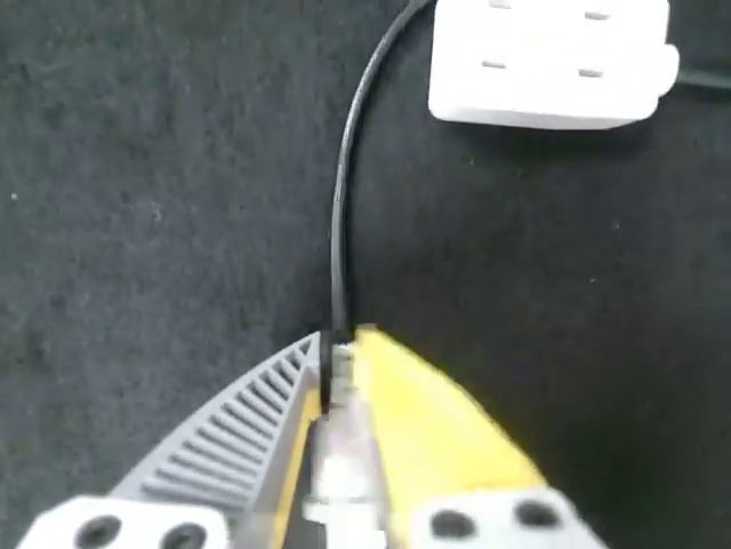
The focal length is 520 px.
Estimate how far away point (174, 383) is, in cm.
13.6
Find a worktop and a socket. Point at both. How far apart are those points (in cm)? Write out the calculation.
Worktop: at (138, 172), depth: about 13.3 cm
Socket: at (548, 63), depth: about 12.1 cm
Offset in the image plane: about 10.2 cm
Depth offset = 13.3 - 12.1 = 1.2 cm
Straight-line distance = sqrt(offset in the image plane^2 + depth offset^2) = sqrt(10.2^2 + 1.2^2) = 10.3 cm
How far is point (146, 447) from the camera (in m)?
0.137
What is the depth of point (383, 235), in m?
0.137
